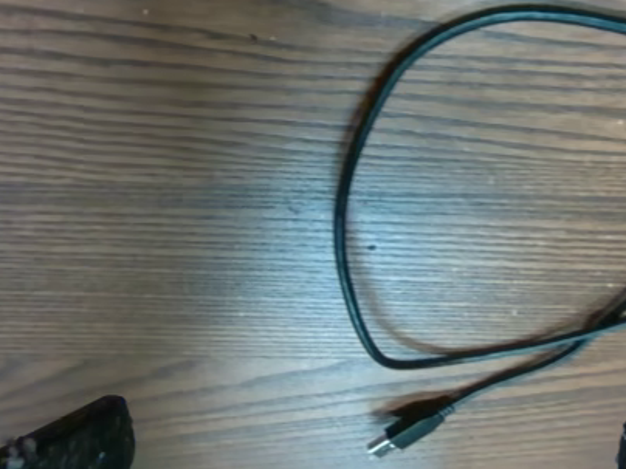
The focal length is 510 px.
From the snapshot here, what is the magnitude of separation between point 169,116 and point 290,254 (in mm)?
67

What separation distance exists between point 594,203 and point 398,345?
0.347ft

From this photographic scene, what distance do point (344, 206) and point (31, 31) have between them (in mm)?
111

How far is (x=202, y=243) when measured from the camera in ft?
0.674

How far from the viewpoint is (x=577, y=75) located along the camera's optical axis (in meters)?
0.158

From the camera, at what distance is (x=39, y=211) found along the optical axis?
0.202 metres

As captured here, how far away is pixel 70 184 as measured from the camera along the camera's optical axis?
19.5 cm

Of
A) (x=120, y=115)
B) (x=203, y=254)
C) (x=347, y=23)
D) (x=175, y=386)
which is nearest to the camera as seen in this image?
(x=347, y=23)

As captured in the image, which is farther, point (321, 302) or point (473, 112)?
point (321, 302)

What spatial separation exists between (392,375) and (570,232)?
10.8cm

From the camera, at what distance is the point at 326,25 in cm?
15.8

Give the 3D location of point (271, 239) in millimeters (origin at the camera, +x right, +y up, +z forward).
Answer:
(-15, -2, 202)

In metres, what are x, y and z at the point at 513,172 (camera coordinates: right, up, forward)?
(0.074, 0.023, 0.179)

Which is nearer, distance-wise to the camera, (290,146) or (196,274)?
(290,146)

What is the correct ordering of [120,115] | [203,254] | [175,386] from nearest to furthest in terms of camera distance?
[120,115], [203,254], [175,386]

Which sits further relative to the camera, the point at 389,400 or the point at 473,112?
the point at 389,400

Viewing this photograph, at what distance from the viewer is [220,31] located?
161 millimetres

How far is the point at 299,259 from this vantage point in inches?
8.14

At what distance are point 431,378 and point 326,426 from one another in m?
0.065

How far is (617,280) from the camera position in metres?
0.203

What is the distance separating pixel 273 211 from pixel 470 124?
0.259 ft

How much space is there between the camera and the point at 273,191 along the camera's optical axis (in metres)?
0.191

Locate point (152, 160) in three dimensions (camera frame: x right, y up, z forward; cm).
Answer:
(-5.5, 2.6, 18.7)
